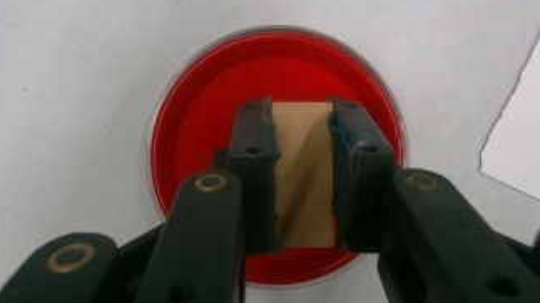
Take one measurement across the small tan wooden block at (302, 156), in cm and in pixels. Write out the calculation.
True span ≈ 3.7 cm
Endpoints: (302, 102), (304, 246)
Span in the image = sqrt((304 - 302)^2 + (246 - 102)^2) = 144 px
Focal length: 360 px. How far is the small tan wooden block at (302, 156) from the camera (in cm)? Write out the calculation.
Distance from the camera = focal length * true span / span in the image = 360 * 3.7 / 144 = 9.2 cm
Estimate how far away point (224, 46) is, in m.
0.107
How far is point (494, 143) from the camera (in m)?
0.119
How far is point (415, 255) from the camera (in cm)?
6.3
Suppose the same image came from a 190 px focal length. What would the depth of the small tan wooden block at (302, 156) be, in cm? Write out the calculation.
Distance from the camera = focal length * true span / span in the image = 190 * 3.7 / 144 = 4.9 cm
